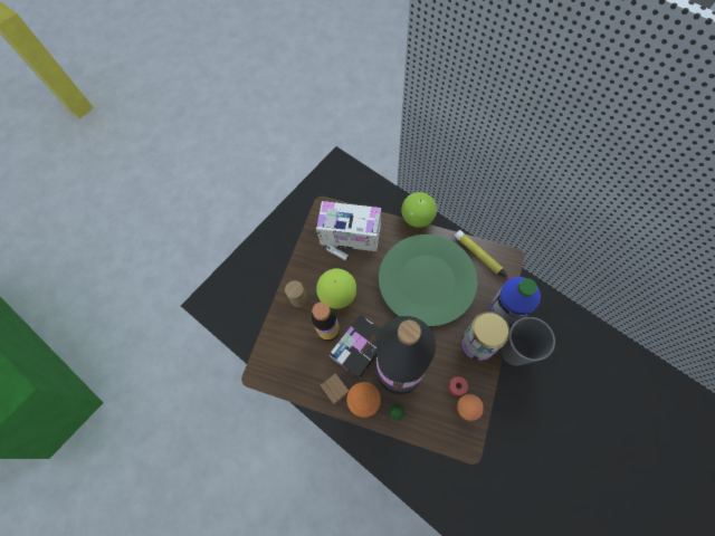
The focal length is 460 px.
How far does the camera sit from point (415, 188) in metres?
1.625

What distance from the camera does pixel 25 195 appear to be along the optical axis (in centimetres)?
213.3

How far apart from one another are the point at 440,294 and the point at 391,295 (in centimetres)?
10.2

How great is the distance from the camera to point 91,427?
1731 mm

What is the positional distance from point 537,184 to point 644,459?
2.188 ft

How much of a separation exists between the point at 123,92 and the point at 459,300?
7.212 feet

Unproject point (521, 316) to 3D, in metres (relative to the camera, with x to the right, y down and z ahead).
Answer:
(0.303, 0.090, 0.857)

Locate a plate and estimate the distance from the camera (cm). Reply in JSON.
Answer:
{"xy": [428, 279], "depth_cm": 96.8}

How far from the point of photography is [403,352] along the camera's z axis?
25.25 inches

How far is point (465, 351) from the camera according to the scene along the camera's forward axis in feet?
2.926

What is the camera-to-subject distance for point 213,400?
175.0cm

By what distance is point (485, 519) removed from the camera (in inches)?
31.55

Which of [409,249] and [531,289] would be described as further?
[409,249]

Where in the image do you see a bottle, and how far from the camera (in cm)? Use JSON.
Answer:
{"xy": [325, 322], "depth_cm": 82.6}

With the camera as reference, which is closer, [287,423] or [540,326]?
[540,326]

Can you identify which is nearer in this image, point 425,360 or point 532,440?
point 425,360

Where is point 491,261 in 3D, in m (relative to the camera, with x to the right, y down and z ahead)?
(0.277, -0.013, 0.962)

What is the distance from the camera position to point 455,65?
106.7 cm

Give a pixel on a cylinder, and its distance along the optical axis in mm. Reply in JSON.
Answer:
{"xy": [296, 294], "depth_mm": 908}

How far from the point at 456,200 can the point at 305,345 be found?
811 mm
